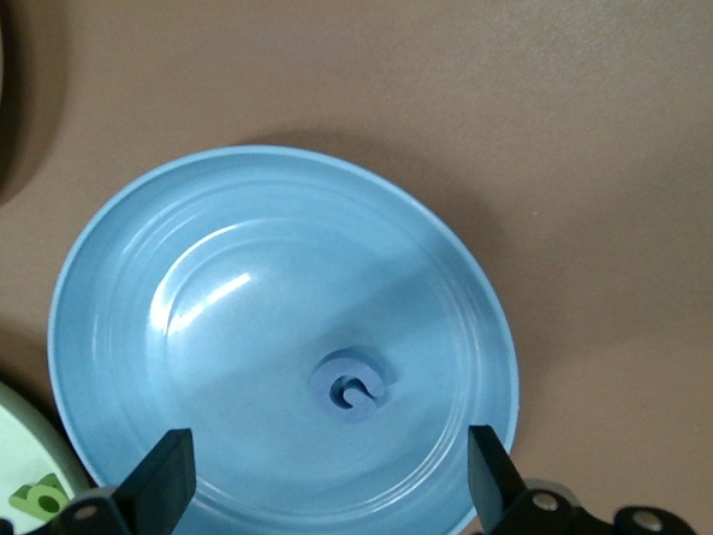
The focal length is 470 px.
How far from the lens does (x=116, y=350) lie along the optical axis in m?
0.217

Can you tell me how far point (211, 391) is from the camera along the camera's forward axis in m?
0.219

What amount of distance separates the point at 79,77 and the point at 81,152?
1.24 inches

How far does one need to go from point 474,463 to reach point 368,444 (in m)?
0.081

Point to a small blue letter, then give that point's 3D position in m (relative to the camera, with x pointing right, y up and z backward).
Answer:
[355,388], at (0.000, -0.052, -0.199)

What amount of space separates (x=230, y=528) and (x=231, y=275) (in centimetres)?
12.7

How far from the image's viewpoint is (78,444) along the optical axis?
0.213 m

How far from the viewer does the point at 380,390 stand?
199mm

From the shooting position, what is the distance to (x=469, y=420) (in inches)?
7.52

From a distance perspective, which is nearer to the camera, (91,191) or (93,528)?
(93,528)

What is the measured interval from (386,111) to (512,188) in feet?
0.193

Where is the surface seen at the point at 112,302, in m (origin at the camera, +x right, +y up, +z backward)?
(-0.110, -0.016, -0.210)

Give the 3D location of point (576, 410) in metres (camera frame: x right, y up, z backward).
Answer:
(0.097, -0.063, -0.202)

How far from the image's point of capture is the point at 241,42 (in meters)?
0.186

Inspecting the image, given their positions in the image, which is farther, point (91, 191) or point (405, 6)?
point (91, 191)

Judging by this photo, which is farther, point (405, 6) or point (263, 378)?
point (263, 378)

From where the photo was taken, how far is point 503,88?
0.576 ft

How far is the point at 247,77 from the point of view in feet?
0.618

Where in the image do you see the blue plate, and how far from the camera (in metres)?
(218, 275), 0.204 metres
